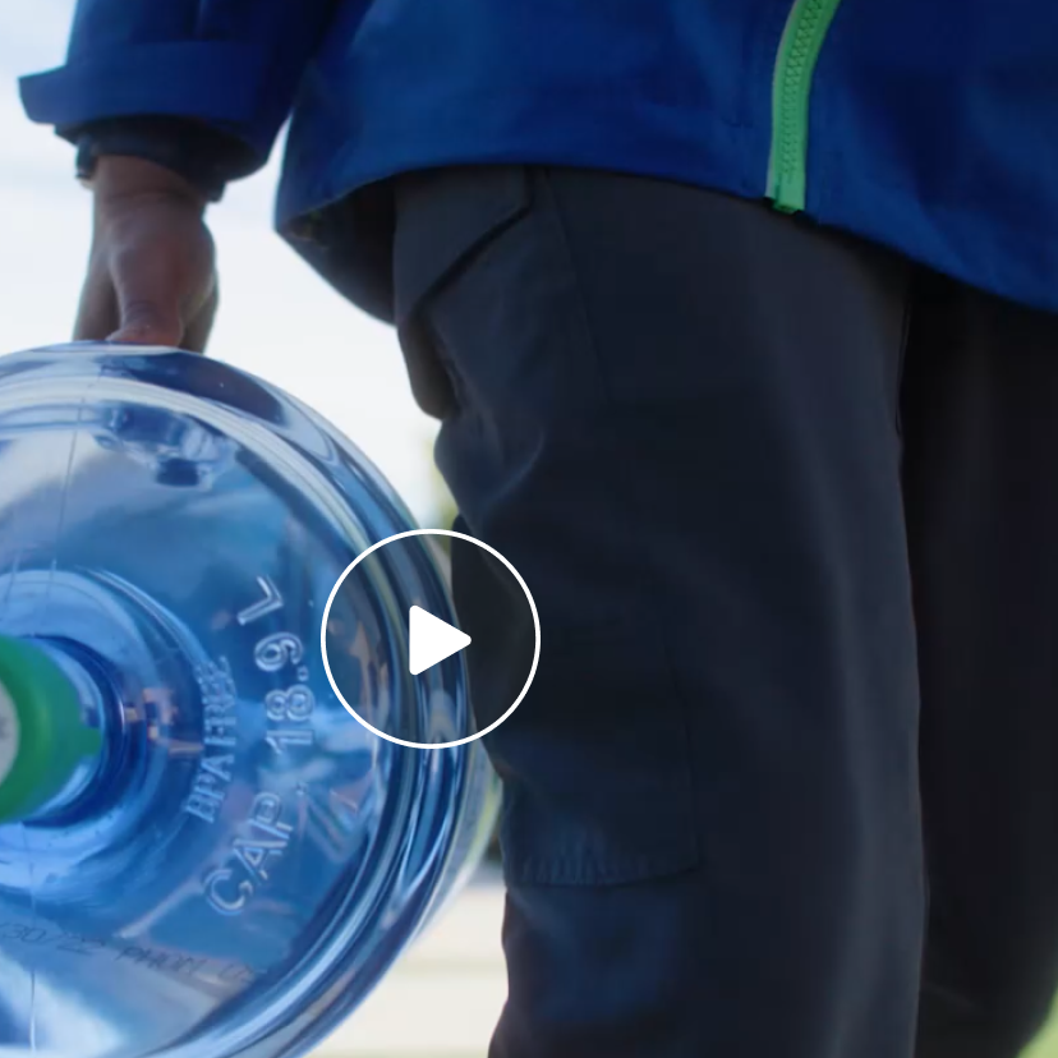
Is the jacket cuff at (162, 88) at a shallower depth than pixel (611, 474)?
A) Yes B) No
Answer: B
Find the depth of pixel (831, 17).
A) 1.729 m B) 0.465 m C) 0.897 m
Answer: C
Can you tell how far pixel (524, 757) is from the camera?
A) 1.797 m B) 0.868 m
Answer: B
